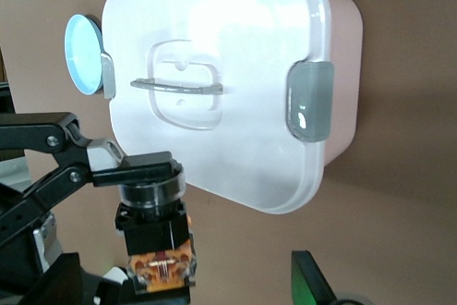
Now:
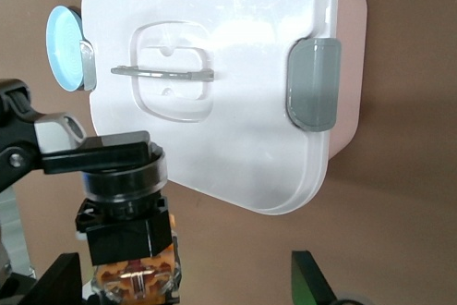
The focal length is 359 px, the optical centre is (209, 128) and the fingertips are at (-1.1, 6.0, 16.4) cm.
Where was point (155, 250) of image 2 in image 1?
[176, 244]
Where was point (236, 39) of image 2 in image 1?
[243, 59]
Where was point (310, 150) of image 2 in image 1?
[307, 157]
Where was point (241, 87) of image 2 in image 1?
[247, 101]
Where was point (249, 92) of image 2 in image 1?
[254, 106]
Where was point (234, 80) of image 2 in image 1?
[241, 95]
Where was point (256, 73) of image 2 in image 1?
[260, 89]
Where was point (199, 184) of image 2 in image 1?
[210, 185]
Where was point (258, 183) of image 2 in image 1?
[263, 186]
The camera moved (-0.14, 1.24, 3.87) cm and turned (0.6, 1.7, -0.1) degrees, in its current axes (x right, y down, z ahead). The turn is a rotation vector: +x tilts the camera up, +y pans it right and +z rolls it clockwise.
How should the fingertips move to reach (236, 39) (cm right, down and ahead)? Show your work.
Same point in image 1: (243, 59)
Lens distortion: small
Without the rotation = (243, 59) rotated by (-0.6, -1.7, 0.1) degrees = (232, 63)
Parallax in y = 63 − 39 = 24 px
Pixels from centre = 63 − 128 = -65 px
Depth = (focal length × move down − pixels from centre × move ahead) / parallax = (359 × 1.24 − (-65) × 3.87) / 24 = (445.16 − (-251.55)) / 24 = 696.71 / 24 = 29.0 cm
Right of the camera = (x − centre x) × depth / focal length = (236 − 209) × 29.0 / 359 = 2.2 cm
Down from the camera = (y − centre y) × depth / focal length = (39 − 128) × 29.0 / 359 = -7.2 cm
From the fingertips = (right, down, depth) − fingertips = (2.2, -7.2, 29.0) − (-1.1, 6.0, 16.4) = (3.3, -13.2, 12.6) cm
If I closed now, would that point be between the fingertips? no
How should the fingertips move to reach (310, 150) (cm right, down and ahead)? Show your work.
Same point in image 1: (307, 157)
Lens distortion: small
Without the rotation = (307, 157) rotated by (-0.6, -1.7, 0.1) degrees = (296, 161)
Parallax in x = 296 − 310 = -14 px
Pixels from centre = 296 − 209 = 87 px
Depth = (focal length × move right − pixels from centre × move ahead) / parallax = (359 × (-0.14) − 87 × 3.87) / (-14) = (-50.26 − 336.69) / (-14) = -386.95 / (-14) = 27.6 cm
Right of the camera = (x − centre x) × depth / focal length = (310 − 209) × 27.6 / 359 = 7.8 cm
Down from the camera = (y − centre y) × depth / focal length = (150 − 128) × 27.6 / 359 = 1.7 cm
From the fingertips = (right, down, depth) − fingertips = (7.8, 1.7, 27.6) − (-1.1, 6.0, 16.4) = (8.9, -4.3, 11.2) cm
If I closed now, would that point be between the fingertips? no
